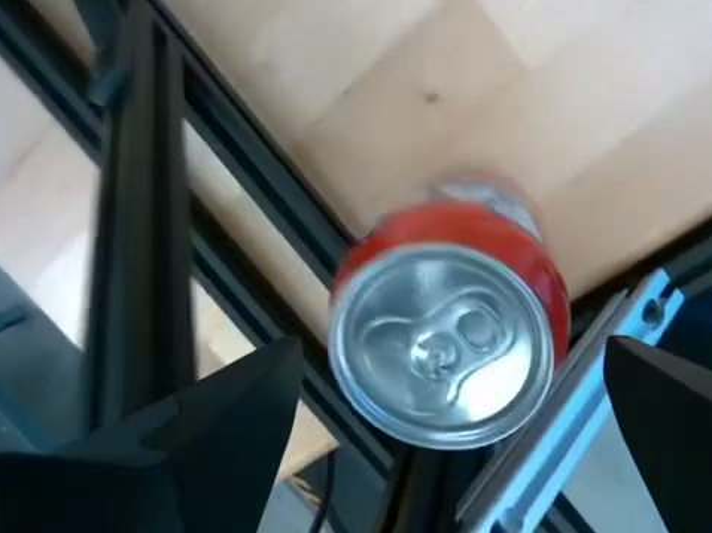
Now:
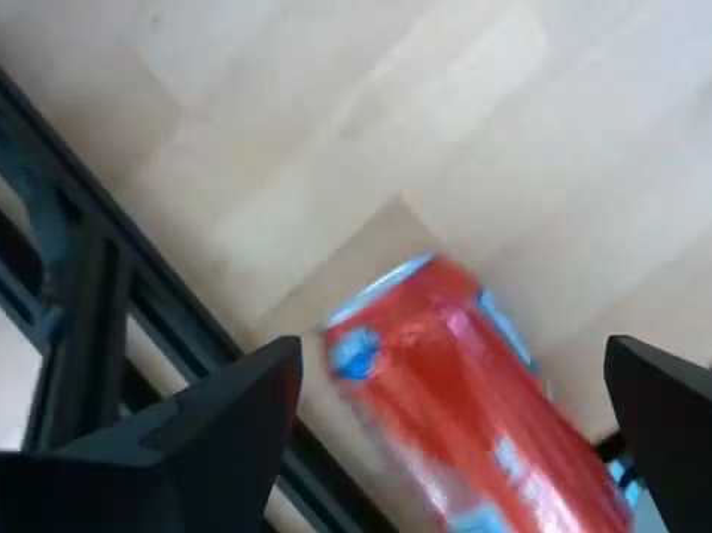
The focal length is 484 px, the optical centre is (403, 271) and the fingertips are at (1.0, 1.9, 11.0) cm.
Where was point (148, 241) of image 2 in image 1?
[191, 38]
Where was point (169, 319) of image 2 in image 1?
[221, 118]
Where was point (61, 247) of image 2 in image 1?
[110, 26]
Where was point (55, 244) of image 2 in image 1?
[103, 25]
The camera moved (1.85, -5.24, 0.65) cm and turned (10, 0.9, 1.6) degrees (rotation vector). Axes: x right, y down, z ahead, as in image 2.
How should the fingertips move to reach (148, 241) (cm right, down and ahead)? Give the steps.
Match in image 1: (191, 38)
Lens distortion: small
Corrected for the turn = (191, 38) rotated by (-10, -0.9, -1.6) degrees = (191, 139)
Parallax in y = 139 − 241 = -102 px
Pixels from centre = 139 − 271 = -132 px
Depth = (focal length × move down − pixels from centre × move ahead) / parallax = (484 × (-5.24) − (-132) × 0.65) / (-102) = (-2536.16 − (-85.8)) / (-102) = -2450.36 / (-102) = 24.0 cm
Right of the camera ≈ -12.8 cm
Down from the camera ≈ -1.5 cm
Offset = (right, down, depth) − fingertips = (-12.8, -1.5, 24.0) − (1.0, 1.9, 11.0) = (-13.8, -3.4, 13.0) cm
Between the fingers? no
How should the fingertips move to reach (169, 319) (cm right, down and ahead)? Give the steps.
Match in image 1: (221, 118)
Lens distortion: small
Corrected for the turn = (221, 118) rotated by (-10, -0.9, -1.6) degrees = (216, 211)
Parallax in y = 211 − 319 = -108 px
Pixels from centre = 211 − 271 = -60 px
Depth = (focal length × move down − pixels from centre × move ahead) / parallax = (484 × (-5.24) − (-60) × 0.65) / (-108) = (-2536.16 − (-39)) / (-108) = -2497.16 / (-108) = 23.1 cm
Right of the camera = (x − centre x) × depth / focal length = (169 − 403) × 23.1 / 484 = -11.2 cm
Down from the camera = (y − centre y) × depth / focal length = (319 − 271) × 23.1 / 484 = 2.3 cm
Offset = (right, down, depth) − fingertips = (-11.2, 2.3, 23.1) − (1.0, 1.9, 11.0) = (-12.2, 0.4, 12.1) cm
Between the fingers? no
